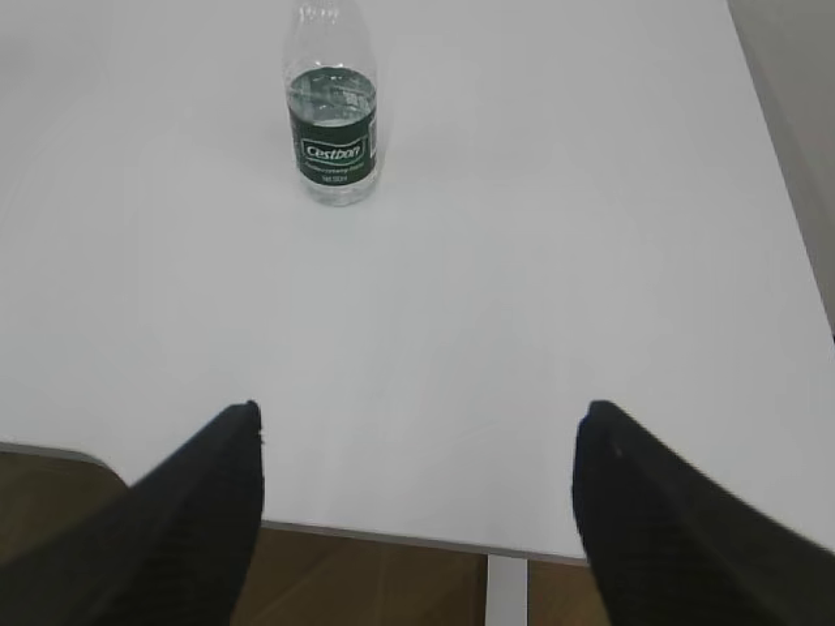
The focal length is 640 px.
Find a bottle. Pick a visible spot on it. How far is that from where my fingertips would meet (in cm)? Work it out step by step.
Where the fingertips would meet: at (414, 423), depth ~ 12.1 cm
Bottle: at (329, 58), depth ~ 36.2 cm
Ahead = object depth - fingertip depth = 36.2 - 12.1 = 24.1 cm
Right of the fingertips ~ -5.0 cm
Down from the fingertips ~ -15.5 cm
Straight-line distance = sqrt(ahead**2 + right**2 + down**2) = sqrt(24.1**2 + (-5.0)**2 + (-15.5)**2) = 29.1 cm
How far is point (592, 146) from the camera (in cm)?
48.4
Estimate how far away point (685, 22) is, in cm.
58.1
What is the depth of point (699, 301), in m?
0.403
